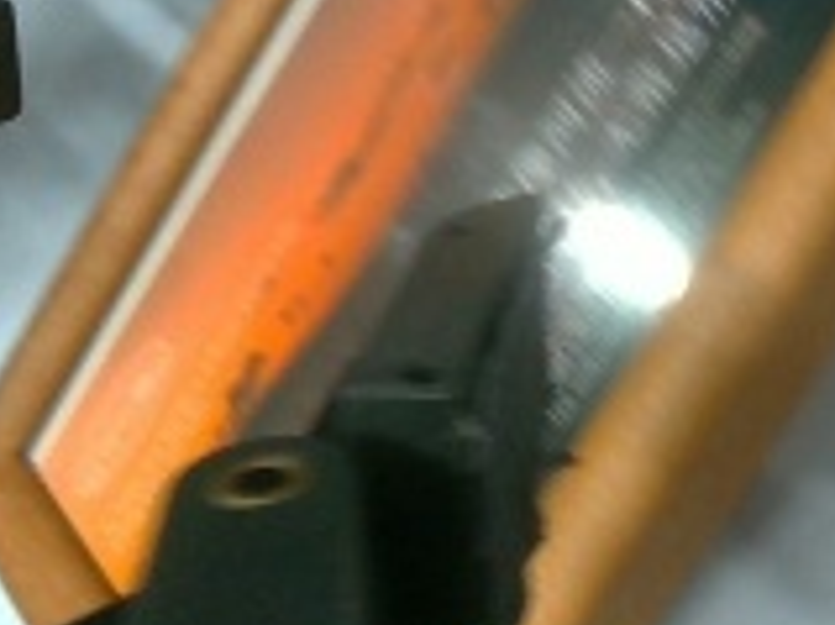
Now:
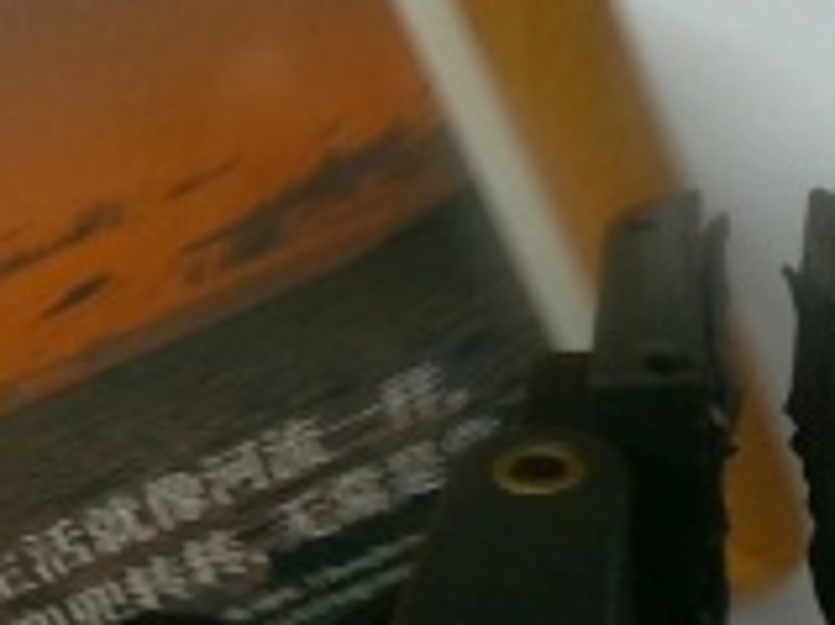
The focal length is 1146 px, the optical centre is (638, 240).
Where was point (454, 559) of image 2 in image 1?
on the gripper
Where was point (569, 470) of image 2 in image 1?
on the gripper
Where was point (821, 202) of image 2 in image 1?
on the gripper
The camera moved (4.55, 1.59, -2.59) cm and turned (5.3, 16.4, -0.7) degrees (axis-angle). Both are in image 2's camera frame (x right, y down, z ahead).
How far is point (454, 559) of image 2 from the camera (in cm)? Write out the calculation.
In image 1: it moves with the camera, so can't triangulate
Estimated depth ≈ 6.4 cm
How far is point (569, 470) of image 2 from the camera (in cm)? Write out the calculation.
In image 1: it moves with the camera, so can't triangulate
Estimated depth ≈ 7.4 cm
